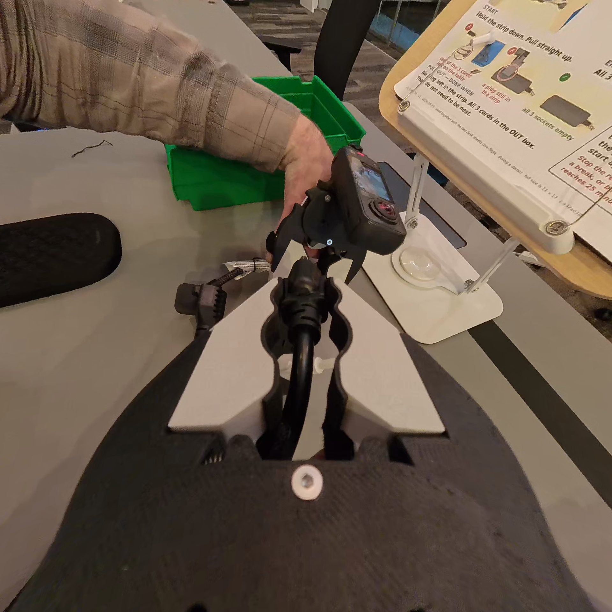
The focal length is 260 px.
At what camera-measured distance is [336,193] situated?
223mm

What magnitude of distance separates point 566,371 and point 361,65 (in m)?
3.741

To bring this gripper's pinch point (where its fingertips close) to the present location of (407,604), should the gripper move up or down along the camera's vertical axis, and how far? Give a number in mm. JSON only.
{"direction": "down", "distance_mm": 58}

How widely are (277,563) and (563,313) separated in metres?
0.509

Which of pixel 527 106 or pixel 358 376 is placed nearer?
pixel 358 376

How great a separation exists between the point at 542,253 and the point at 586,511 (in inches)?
10.22

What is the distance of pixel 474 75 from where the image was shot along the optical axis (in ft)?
0.819

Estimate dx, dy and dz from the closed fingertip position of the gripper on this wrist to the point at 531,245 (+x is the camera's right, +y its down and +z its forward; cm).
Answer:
(18.5, -3.5, 5.9)

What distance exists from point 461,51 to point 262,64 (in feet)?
2.967

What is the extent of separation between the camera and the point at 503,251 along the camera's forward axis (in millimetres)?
264

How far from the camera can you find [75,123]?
0.252 metres

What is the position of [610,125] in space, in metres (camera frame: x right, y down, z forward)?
(0.226, -0.134, 0.191)

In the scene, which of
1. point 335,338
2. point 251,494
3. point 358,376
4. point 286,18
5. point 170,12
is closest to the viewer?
point 251,494

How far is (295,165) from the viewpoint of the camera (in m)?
0.264

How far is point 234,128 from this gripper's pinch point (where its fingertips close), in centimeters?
19.8

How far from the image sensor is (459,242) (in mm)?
436

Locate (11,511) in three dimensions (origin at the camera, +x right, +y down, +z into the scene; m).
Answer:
(-0.244, 0.170, 0.213)

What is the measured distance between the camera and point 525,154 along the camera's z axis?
21.6 centimetres

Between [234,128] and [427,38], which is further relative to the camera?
[427,38]

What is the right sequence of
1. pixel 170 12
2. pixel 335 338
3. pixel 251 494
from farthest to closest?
pixel 170 12
pixel 335 338
pixel 251 494

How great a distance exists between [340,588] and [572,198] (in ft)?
0.920

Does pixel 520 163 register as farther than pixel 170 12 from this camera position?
No

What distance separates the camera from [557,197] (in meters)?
0.199

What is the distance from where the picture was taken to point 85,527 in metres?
0.047

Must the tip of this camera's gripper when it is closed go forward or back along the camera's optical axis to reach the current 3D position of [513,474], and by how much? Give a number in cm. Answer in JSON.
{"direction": "back", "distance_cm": 9.8}

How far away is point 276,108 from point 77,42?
164 millimetres

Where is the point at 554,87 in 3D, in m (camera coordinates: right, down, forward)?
(0.206, -0.182, 0.213)
